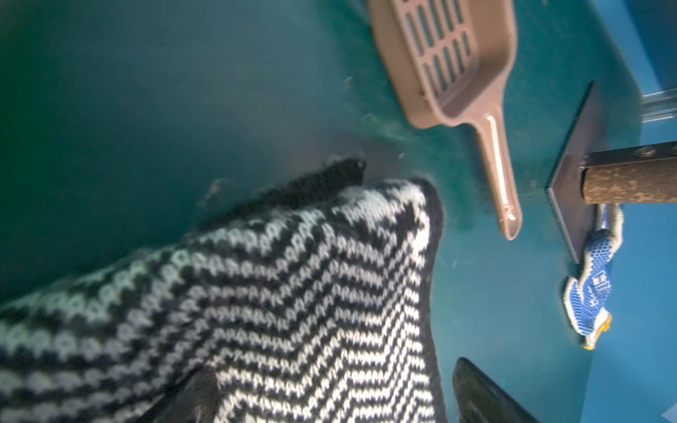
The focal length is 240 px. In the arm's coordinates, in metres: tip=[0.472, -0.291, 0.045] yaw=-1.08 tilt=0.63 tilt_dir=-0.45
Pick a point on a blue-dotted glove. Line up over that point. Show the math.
Blue-dotted glove: at (586, 293)
Spot straight below the gripper: (332, 351)
Offset right in the image ≈ 0.388 m
Offset up in the image ≈ -0.061 m (measured in the arm's xy plane; from this camera angle, the point appears above the landing spot)
Image right, in the arm's axes = (cos(yaw), sin(yaw)) = (cos(-1.08), sin(-1.08)) = (0.471, -0.882)
Image up, in the arm's axes = (-sin(yaw), cos(yaw)) = (0.882, 0.471)
Move = offset right × image right + offset up × image up = 0.388 × (0.471, -0.882) + (-0.061) × (0.882, 0.471) = (0.129, -0.371) m
Goal = tip + move = (0.472, -0.291) + (0.129, -0.371) = (0.601, -0.662) m
Length of the move = √(0.129² + (-0.371)²) = 0.393 m
Lined up before moving (within 0.02 m)? 0.393 ≥ 0.02, so no
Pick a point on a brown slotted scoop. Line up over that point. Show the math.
Brown slotted scoop: at (445, 43)
Spot straight below the gripper: (332, 351)
Offset right in the image ≈ 0.073 m
Offset up in the image ≈ 0.134 m
Image right, in the arm's axes = (cos(yaw), sin(yaw)) = (cos(-1.08), sin(-1.08)) = (0.471, -0.882)
Image up, in the arm's axes = (-sin(yaw), cos(yaw)) = (0.882, 0.471)
Move = offset right × image right + offset up × image up = 0.073 × (0.471, -0.882) + 0.134 × (0.882, 0.471) = (0.153, -0.001) m
Goal = tip + move = (0.472, -0.291) + (0.153, -0.001) = (0.625, -0.292) m
Length of the move = √(0.153² + (-0.001)²) = 0.153 m
Lined up before moving (within 0.02 m)? 0.153 ≥ 0.02, so no
